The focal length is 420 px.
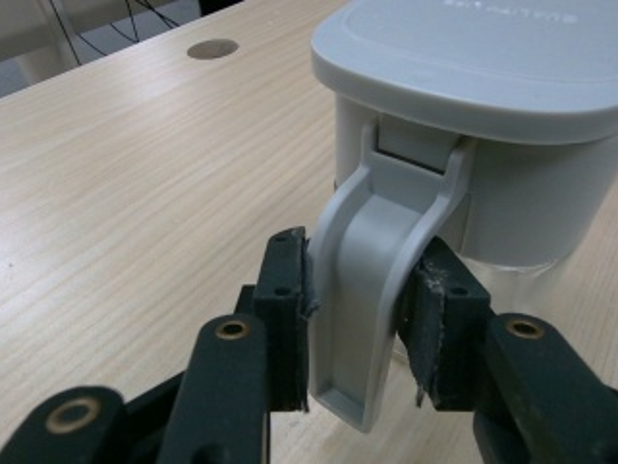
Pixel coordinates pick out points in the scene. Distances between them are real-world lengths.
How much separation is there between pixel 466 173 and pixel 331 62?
3.2 centimetres

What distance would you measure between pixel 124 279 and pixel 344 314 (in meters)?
0.148

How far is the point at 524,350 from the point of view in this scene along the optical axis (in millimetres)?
63

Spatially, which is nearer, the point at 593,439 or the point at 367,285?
the point at 593,439

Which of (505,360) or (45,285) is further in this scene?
(45,285)

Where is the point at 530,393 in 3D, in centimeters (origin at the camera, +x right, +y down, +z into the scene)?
(3.0, 2.2, 5.5)

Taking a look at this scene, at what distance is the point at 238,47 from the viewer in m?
0.403

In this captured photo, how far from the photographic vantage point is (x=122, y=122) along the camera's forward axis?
311mm

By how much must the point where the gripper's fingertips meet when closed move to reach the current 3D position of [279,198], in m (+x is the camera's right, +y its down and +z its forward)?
(-0.029, -0.026, 0.122)

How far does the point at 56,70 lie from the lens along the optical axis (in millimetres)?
1573

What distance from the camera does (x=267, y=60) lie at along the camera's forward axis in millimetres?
373

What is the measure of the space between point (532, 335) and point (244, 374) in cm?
4.6

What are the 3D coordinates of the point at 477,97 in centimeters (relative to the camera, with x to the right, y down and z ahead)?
(2.6, -2.1, 6.5)

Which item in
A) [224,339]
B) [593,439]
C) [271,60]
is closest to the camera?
[593,439]

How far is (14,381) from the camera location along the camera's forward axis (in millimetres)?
166

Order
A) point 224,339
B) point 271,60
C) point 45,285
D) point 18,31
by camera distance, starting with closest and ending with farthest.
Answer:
point 224,339, point 45,285, point 271,60, point 18,31

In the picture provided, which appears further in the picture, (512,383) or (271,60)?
(271,60)

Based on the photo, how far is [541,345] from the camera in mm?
65

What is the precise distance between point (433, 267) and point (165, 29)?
177.5 cm

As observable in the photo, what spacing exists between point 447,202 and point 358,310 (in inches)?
1.08

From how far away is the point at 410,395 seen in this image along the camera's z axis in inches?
5.92

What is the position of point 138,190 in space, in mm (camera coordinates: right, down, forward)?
(-101, -25, 250)

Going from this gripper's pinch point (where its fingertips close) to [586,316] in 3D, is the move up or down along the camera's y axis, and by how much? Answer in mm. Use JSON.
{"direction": "down", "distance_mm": 27}

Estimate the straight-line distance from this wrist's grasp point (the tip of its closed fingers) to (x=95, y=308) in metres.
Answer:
0.135

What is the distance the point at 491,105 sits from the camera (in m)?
0.063

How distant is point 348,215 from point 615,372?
0.135 m

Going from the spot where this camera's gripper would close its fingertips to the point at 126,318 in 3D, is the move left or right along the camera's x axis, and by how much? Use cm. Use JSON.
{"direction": "left", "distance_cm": 9.2}
